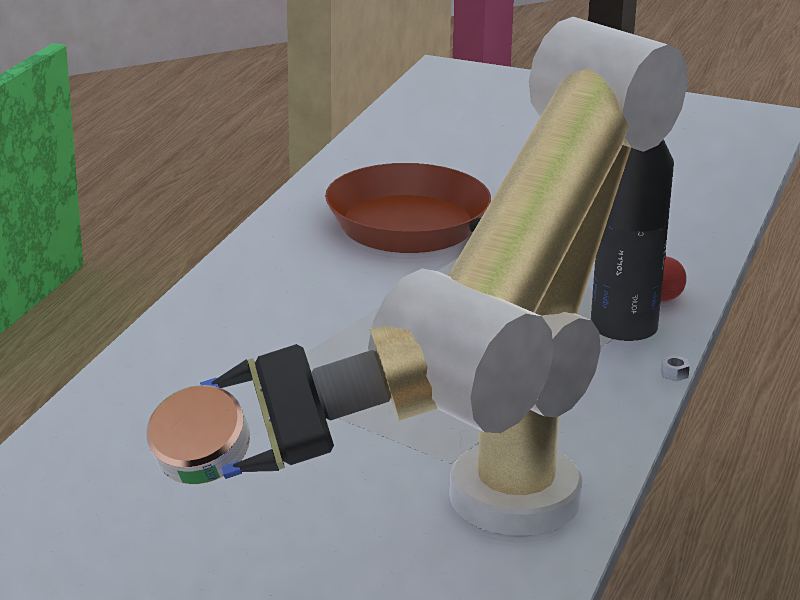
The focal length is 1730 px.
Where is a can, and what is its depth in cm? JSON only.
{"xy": [197, 434], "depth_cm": 147.1}
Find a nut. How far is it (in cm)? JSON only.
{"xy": [675, 368], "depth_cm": 212.7}
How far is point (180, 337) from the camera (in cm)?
221.2
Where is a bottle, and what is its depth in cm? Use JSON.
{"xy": [634, 249], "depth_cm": 216.0}
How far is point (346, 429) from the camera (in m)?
2.023
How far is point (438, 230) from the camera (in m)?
2.404
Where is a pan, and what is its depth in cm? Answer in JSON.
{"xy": [408, 206], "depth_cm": 256.6}
